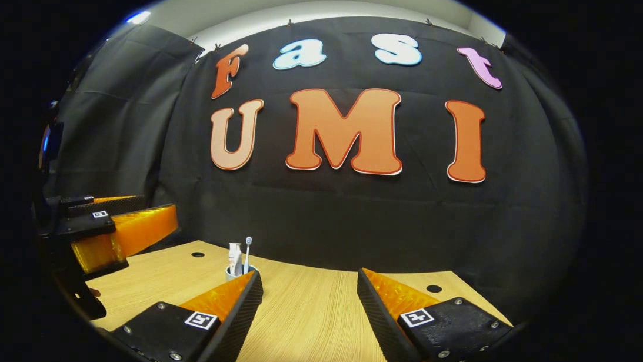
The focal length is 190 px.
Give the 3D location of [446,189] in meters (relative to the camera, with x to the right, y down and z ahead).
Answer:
(0.370, 0.021, 0.466)

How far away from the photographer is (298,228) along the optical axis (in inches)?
23.22

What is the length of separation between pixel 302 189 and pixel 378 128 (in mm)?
322

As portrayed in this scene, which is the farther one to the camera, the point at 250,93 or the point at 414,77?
the point at 250,93

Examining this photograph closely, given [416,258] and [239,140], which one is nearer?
[416,258]

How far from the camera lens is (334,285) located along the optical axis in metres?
0.479

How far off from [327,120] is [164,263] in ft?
2.561

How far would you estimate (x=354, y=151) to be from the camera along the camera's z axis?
0.546 meters

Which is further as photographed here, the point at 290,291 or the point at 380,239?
the point at 380,239

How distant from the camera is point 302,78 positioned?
0.630 metres

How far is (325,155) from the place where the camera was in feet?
1.883

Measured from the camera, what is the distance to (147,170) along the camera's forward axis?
2.012ft

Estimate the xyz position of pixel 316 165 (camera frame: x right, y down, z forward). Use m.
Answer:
(-0.014, -0.054, 0.579)

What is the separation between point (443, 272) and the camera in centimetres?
49.7

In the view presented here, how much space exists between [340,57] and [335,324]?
3.122ft

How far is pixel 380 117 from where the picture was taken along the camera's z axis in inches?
20.73

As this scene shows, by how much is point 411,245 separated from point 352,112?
498mm
